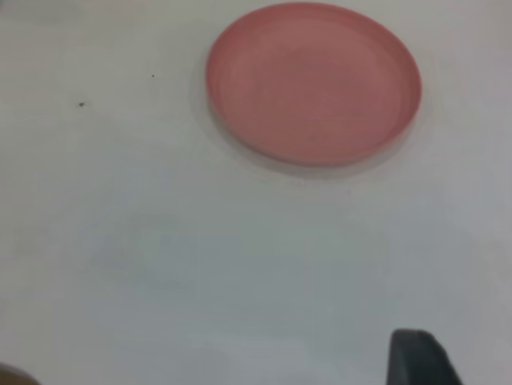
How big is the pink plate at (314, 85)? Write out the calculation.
Physical span ≈ 20.3 cm
Edge pixels: (208, 84), (420, 84)
Apparent span = 420 - 208 = 212 px
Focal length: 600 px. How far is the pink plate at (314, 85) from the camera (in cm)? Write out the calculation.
Depth = focal length × physical span / apparent span = 600 × 20.3 / 212 = 57.5 cm
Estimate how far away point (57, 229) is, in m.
0.497
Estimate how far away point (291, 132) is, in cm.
55.4
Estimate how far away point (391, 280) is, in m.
0.485
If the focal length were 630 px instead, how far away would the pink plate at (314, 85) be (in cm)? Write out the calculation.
Depth = focal length × physical span / apparent span = 630 × 20.3 / 212 = 60.3 cm
